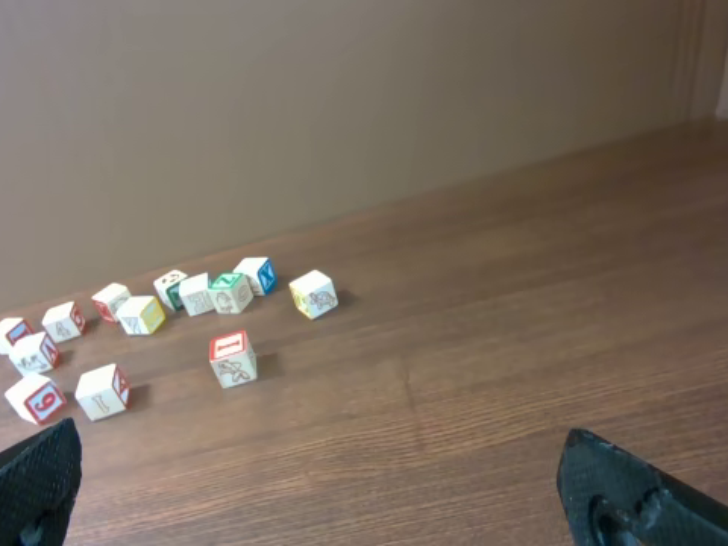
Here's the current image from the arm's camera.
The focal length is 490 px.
If the blue-marked cube at pixel [254, 267] and the baseball cube at pixel [102, 395] traded places, would the baseball cube at pixel [102, 395] end up to the right or left of the blue-marked cube at pixel [254, 267]? right
If the column index for the baseball cube at pixel [102, 395] were accidentally copied from the blue-marked cube at pixel [254, 267], would it be too small or too large, with columns numbered left to right? too large
With y measured downward from the top of the image, whose center has the higher y number, the baseball cube at pixel [102, 395] or the blue-marked cube at pixel [254, 267]? the baseball cube
